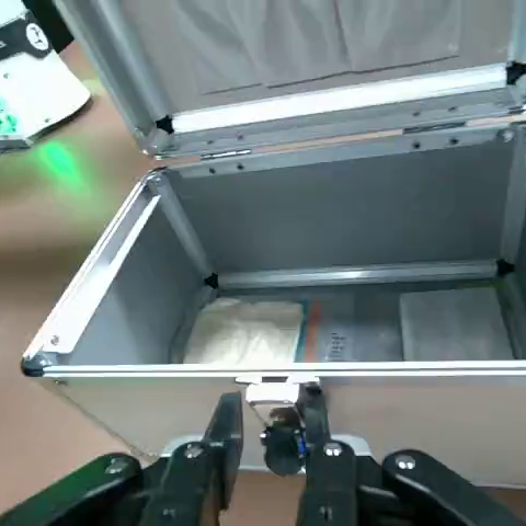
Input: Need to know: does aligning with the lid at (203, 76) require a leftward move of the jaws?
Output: yes
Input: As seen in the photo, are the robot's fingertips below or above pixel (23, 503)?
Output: above
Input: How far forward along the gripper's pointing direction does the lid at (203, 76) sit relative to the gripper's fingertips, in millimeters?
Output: 144
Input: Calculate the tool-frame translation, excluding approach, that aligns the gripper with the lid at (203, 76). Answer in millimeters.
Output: left 55, up 164
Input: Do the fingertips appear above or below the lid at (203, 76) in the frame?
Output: below
